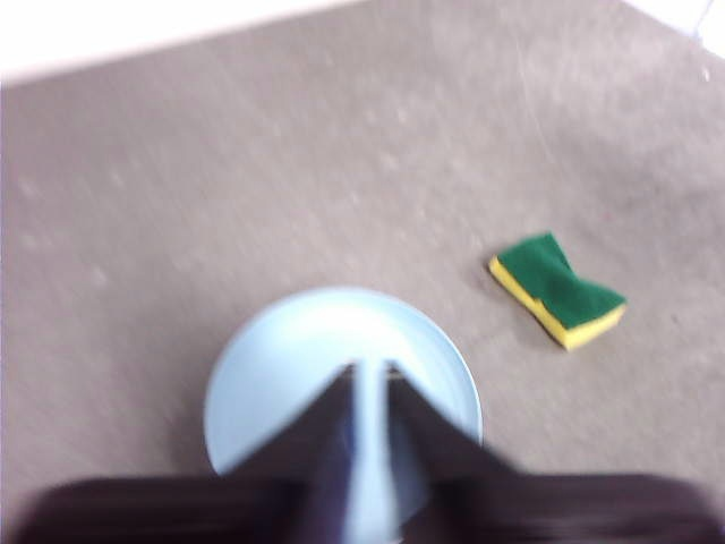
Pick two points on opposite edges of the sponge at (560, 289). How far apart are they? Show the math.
Physical span ≈ 10.7 cm
Endpoints: (516, 245), (602, 331)
Span in pixels = √((602 − 516)² + (331 − 245)²) = 122 px
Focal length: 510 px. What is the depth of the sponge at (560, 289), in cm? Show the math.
Depth = focal length × physical span ÷ span in pixels = 510 × 10.7 ÷ 122 = 44.7 cm
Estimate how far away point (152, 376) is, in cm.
41.0
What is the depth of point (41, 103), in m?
0.614
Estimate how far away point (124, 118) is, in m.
0.611
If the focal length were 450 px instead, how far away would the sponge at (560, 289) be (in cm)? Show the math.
Depth = focal length × physical span ÷ span in pixels = 450 × 10.7 ÷ 122 = 39.5 cm
